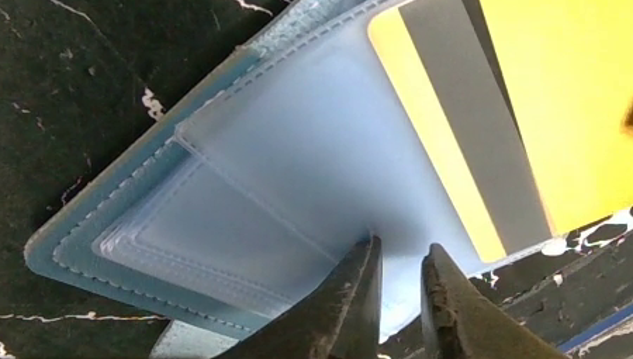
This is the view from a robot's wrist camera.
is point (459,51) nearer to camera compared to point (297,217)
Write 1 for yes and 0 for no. 1
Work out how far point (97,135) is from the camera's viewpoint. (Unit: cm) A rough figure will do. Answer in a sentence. It's roughly 11cm from the lens.
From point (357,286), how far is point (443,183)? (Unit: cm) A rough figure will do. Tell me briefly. Estimated: 4cm.
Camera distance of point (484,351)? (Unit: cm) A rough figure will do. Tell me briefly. Somewhere near 8cm.
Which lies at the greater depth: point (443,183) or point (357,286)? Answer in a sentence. It's point (443,183).
